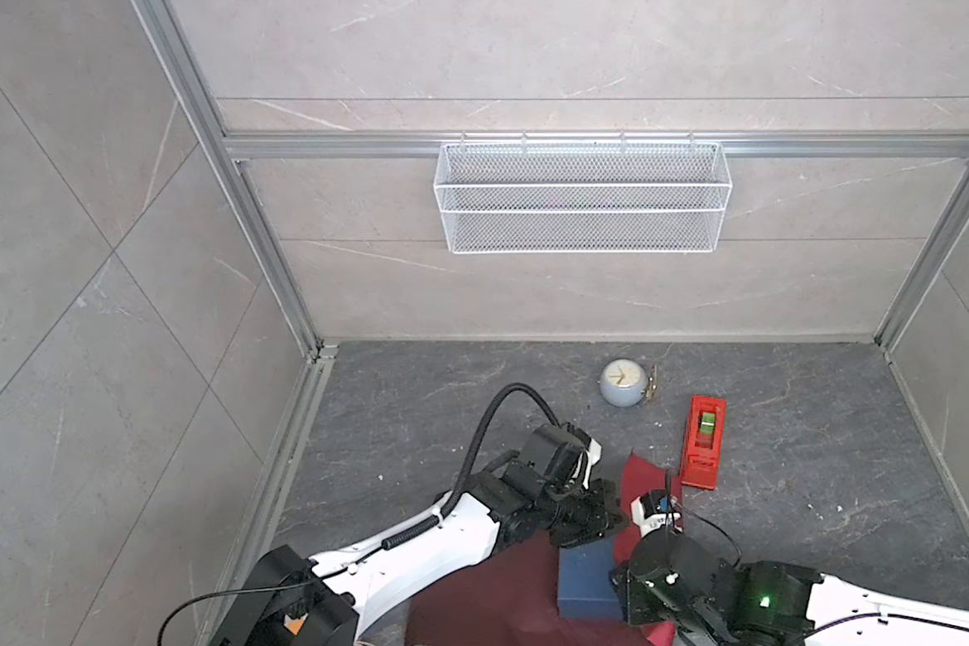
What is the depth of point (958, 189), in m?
0.998
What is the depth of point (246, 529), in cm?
102.2
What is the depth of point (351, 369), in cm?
118.7
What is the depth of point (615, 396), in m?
1.115
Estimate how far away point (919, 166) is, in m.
0.978
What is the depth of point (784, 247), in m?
1.098
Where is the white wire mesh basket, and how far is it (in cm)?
(481, 207), 95.2 cm
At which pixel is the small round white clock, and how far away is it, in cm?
(620, 384), 111.0 cm
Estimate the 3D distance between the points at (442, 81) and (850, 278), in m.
0.806
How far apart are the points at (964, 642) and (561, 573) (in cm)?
49.9
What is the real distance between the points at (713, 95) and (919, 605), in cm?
73.0
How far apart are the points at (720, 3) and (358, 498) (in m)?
0.909
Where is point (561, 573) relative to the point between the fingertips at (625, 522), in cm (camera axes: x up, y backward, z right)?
-7.4, -1.2, -8.8
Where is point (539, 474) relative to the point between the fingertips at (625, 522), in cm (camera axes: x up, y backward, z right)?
8.8, 17.0, -11.0
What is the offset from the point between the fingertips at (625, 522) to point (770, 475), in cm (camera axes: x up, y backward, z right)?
3.6, -19.9, 26.5
